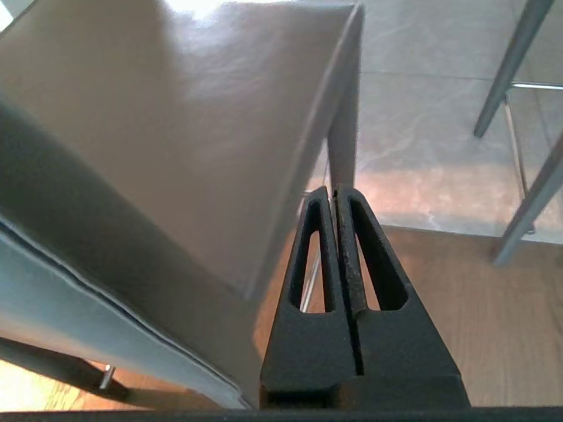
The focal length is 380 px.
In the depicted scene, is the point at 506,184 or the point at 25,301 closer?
the point at 25,301

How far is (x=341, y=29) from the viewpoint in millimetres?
398

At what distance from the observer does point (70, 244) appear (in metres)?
0.10

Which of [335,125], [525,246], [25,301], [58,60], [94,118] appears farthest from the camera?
[525,246]

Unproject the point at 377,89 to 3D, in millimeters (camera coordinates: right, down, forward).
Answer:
(329, -410, 1252)

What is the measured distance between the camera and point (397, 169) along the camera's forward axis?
1.04 metres

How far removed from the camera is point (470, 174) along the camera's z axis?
100.0 cm

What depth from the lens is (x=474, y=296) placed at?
2.653 feet

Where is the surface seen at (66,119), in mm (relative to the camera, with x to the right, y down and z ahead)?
(-191, -82, 351)

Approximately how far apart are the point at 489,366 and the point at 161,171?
748 millimetres

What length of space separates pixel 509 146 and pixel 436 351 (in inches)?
46.41

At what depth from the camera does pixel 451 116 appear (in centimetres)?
113.7

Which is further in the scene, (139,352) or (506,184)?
(506,184)

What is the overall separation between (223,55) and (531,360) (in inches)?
31.37

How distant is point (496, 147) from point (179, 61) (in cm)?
97.6

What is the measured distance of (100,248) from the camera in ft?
0.34

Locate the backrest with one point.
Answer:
(17, 206)

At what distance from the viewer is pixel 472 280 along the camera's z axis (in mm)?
830
